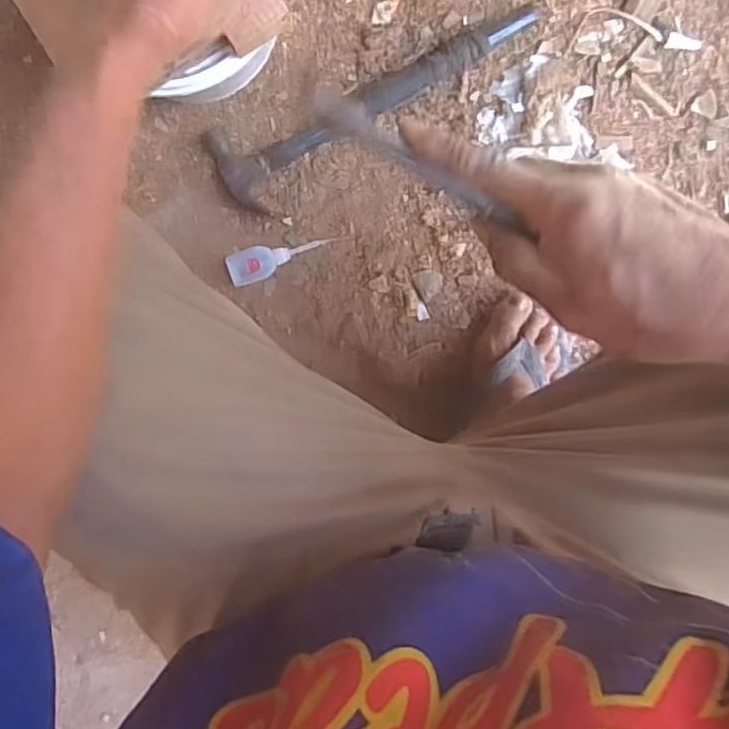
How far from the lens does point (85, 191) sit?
28.3cm

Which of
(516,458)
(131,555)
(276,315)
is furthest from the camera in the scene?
(276,315)

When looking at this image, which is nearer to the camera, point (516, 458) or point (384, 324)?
point (516, 458)

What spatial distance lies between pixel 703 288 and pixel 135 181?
0.51 m

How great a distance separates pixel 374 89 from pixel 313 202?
0.418ft

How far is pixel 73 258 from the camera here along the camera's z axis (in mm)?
287

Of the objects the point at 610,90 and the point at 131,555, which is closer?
the point at 131,555

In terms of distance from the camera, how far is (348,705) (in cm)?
23.7

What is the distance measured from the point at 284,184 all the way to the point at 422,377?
247 millimetres

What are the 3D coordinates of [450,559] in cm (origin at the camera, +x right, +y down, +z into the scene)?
(3.5, 8.5, 31.8)

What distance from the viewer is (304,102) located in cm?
61.6

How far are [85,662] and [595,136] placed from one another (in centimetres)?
81.3

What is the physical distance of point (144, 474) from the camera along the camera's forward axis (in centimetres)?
34.7

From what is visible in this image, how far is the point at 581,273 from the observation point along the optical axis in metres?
0.29

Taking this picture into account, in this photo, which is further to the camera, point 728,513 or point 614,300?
point 728,513

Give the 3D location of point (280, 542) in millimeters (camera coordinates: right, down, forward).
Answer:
(-53, 101, 393)

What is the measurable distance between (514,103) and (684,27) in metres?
0.18

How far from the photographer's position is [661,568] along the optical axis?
0.43 meters

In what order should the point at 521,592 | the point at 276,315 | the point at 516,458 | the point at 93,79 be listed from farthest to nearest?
the point at 276,315 > the point at 516,458 > the point at 521,592 > the point at 93,79

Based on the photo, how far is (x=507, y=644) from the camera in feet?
0.94

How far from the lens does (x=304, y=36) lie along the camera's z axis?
0.59 m

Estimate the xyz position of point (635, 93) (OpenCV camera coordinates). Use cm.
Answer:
(26.4, -27.5, 65.8)

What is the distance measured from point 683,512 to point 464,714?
8.54 inches
